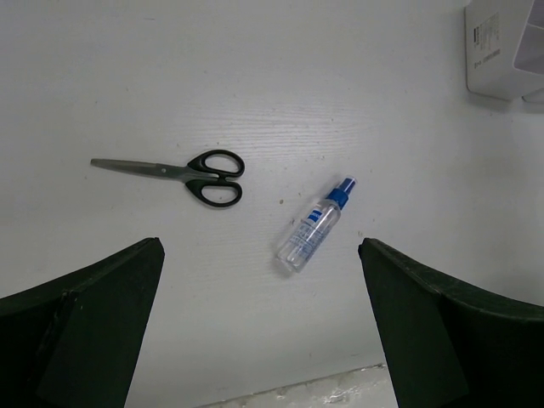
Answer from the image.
Distance (the spot at (494, 82), the spot at (37, 230)) (metres) = 0.585
the spot at (494, 82) depth beyond the spot at (14, 375) (metres) = 0.391
true distance the spot at (351, 389) to the spot at (14, 375) (metres) = 0.394
depth of the spot at (37, 230) (metres) = 0.316
distance from camera to the spot at (351, 389) (metres) = 0.387
distance camera to the spot at (338, 246) (metres) = 0.403
